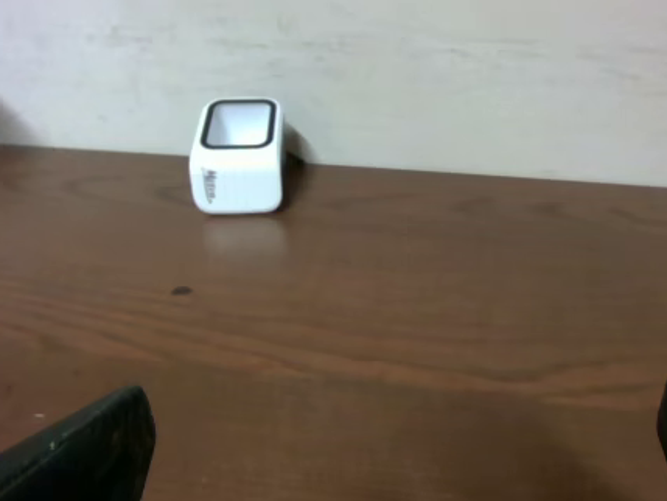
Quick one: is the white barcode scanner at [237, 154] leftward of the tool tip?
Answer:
yes
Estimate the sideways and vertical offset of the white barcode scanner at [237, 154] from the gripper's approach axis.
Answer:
left: 6.1 inches, then down: 2.1 inches
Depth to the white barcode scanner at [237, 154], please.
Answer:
around 18.8 inches
